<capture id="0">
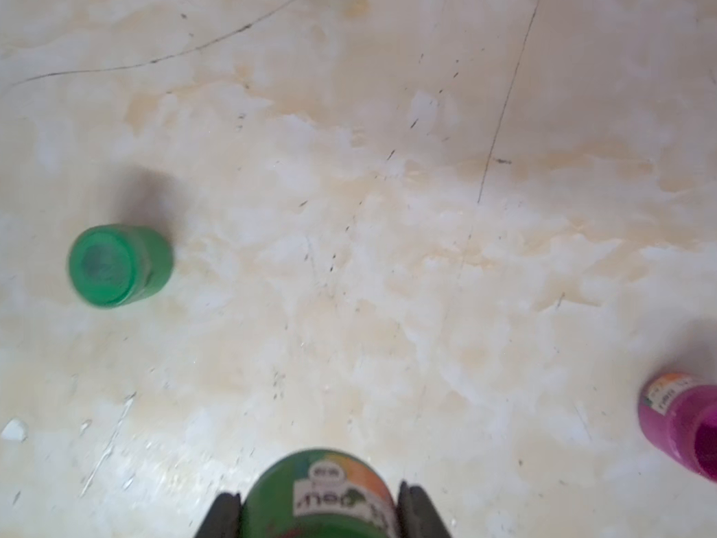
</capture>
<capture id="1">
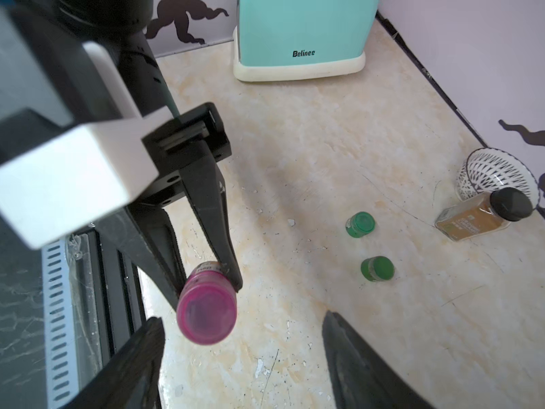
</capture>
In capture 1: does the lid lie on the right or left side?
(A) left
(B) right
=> (B) right
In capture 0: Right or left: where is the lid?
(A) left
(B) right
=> (A) left
